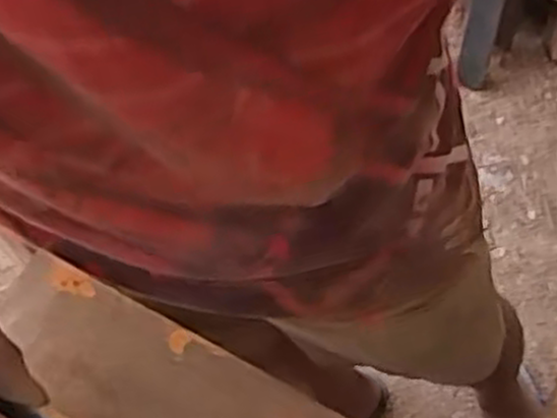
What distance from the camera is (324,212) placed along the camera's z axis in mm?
463

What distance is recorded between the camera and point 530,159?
1406 mm

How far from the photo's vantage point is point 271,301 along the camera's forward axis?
54.3cm

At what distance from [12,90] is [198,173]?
82 mm

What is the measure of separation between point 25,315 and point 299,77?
9.23 inches

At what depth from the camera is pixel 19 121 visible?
324 mm

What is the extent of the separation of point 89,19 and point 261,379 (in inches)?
9.32

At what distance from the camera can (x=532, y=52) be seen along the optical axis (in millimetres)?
1445

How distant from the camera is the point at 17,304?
47.6cm

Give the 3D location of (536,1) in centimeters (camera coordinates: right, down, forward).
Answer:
(45.5, -36.3, 144.1)

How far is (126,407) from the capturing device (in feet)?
1.46

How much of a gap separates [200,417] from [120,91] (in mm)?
204

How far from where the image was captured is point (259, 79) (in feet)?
1.05

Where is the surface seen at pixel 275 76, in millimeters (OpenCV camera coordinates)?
(0, -50, 324)

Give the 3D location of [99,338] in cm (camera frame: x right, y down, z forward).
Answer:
(-9.9, 7.3, 46.7)

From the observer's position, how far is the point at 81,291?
1.570 ft
